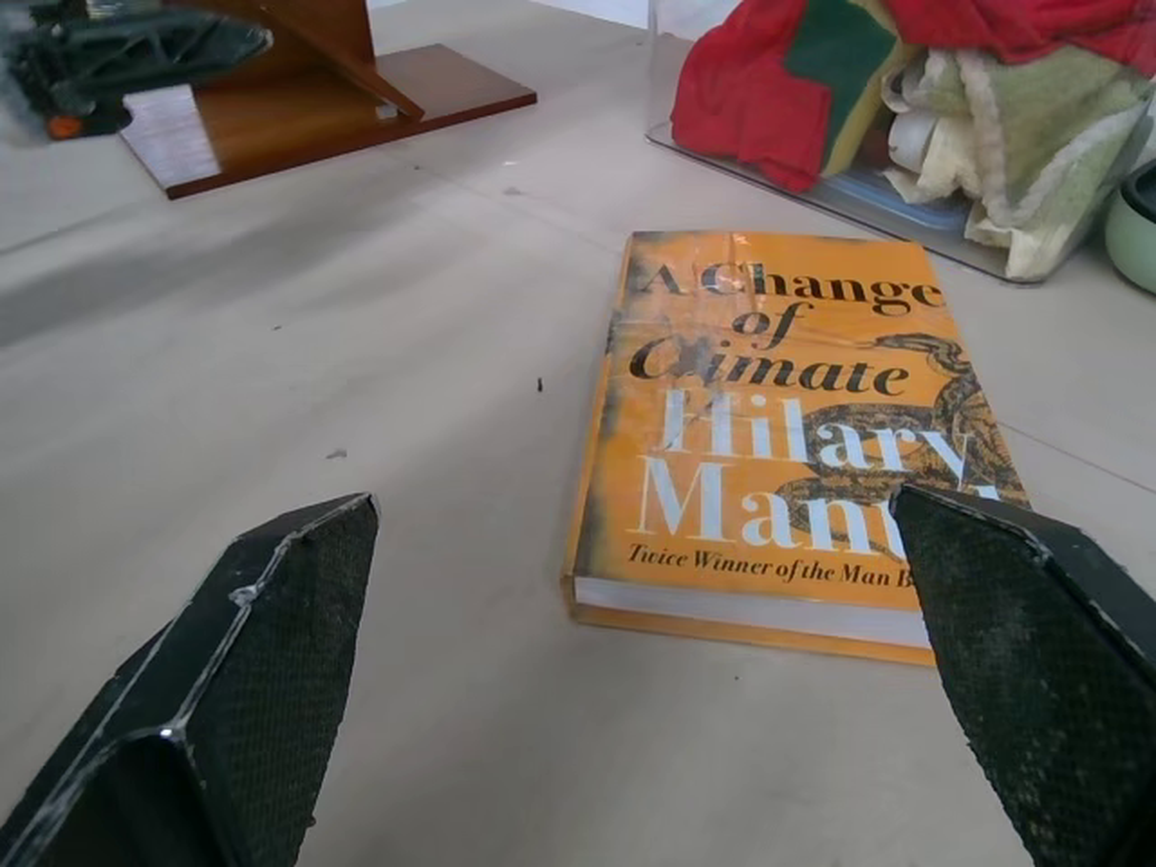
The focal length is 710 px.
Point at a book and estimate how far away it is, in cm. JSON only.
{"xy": [788, 374], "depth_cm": 29.5}
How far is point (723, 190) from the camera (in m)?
0.47
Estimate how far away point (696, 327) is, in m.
0.32
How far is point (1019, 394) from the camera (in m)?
0.33
